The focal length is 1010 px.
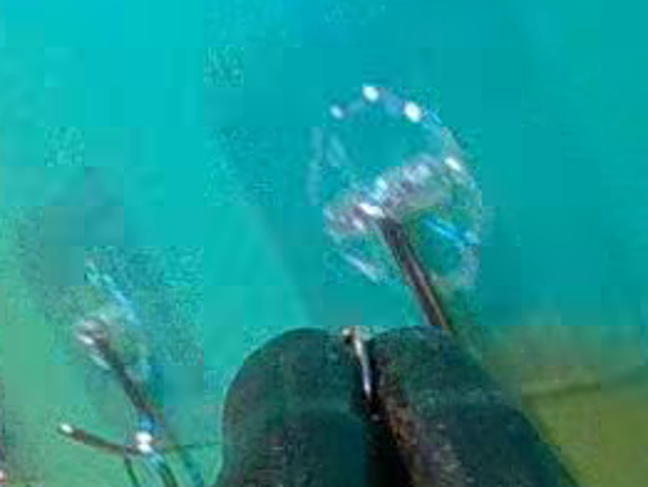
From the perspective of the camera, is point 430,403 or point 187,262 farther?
point 187,262

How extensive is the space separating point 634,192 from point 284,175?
4.9cm

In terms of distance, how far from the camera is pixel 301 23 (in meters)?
0.119

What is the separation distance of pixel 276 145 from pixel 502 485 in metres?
0.068

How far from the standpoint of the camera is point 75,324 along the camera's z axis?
0.667ft

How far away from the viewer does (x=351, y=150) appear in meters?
0.121

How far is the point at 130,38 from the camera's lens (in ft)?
0.473

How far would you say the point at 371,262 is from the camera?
0.414 feet

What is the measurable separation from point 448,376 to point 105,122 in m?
0.087

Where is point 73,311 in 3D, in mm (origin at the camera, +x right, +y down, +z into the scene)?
(-51, 14, 201)

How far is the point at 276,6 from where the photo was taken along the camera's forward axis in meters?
0.120

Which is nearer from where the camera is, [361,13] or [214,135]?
[361,13]

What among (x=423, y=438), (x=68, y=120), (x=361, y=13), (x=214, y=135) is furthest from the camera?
(x=68, y=120)

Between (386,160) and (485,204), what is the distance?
14mm

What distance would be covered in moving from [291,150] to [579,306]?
42mm

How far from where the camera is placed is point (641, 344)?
103 mm

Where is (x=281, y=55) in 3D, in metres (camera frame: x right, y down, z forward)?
(-0.005, -0.023, 0.123)

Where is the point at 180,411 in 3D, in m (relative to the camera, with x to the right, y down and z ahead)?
(-0.027, 0.031, 0.185)

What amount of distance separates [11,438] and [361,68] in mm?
194

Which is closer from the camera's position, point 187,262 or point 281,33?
point 281,33

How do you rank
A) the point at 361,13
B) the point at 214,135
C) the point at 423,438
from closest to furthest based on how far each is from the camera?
the point at 423,438, the point at 361,13, the point at 214,135

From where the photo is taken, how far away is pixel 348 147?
0.398 feet

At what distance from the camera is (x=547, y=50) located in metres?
0.098
